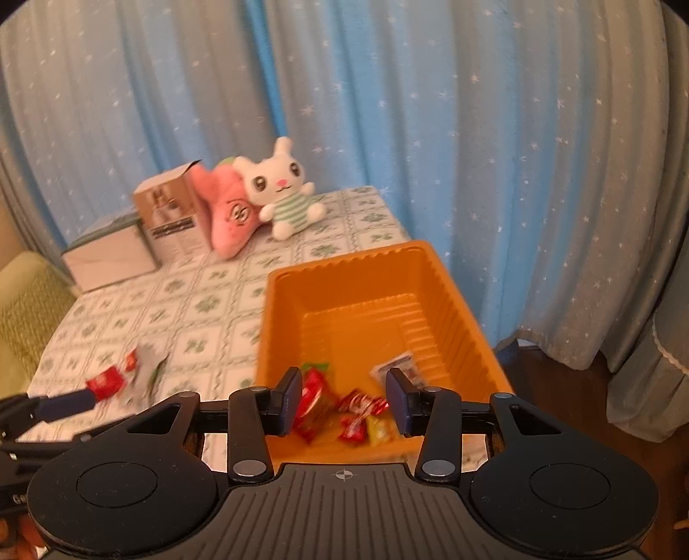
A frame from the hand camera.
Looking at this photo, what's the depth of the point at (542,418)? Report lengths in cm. Approximately 6.9 cm.
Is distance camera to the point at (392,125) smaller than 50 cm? No.
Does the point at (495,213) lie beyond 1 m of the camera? No.
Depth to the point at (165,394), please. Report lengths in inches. Approximately 14.3 in.
